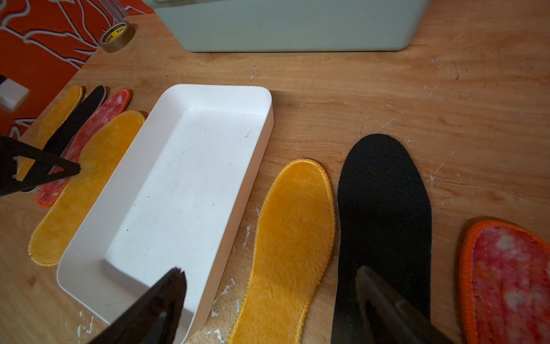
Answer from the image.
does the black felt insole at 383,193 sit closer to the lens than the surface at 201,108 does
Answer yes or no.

Yes

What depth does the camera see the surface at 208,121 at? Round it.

30 cm

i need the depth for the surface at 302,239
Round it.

20 cm

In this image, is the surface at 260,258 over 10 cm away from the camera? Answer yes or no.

Yes

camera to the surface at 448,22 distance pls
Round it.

27 cm

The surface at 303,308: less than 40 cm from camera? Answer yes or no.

Yes

